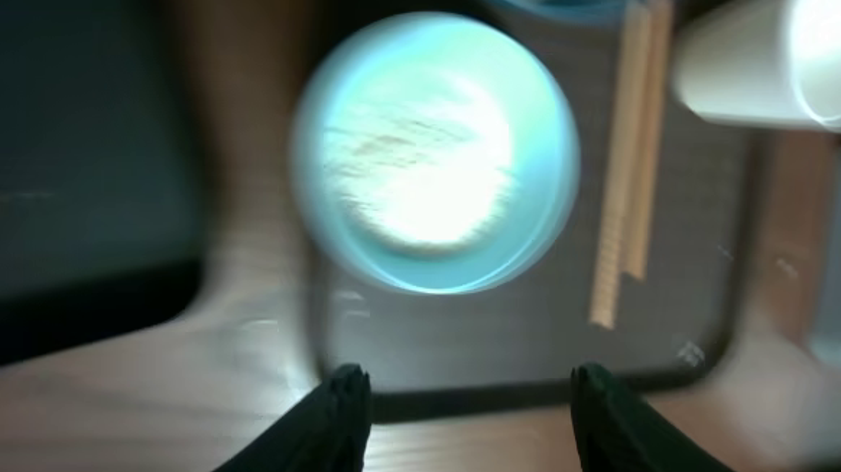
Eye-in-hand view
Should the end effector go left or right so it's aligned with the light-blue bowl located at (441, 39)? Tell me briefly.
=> It's left for the light-blue bowl located at (441, 39).
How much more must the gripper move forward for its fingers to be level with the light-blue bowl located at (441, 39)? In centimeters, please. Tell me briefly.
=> I'd say 14.9 centimetres.
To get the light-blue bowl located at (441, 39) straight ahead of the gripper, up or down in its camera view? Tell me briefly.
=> Up, toward the light-blue bowl located at (441, 39).
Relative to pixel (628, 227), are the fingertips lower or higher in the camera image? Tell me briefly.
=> In the camera image, the fingertips appear lower than pixel (628, 227).
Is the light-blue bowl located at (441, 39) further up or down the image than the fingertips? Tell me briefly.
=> In the image, the light-blue bowl located at (441, 39) appears further up.
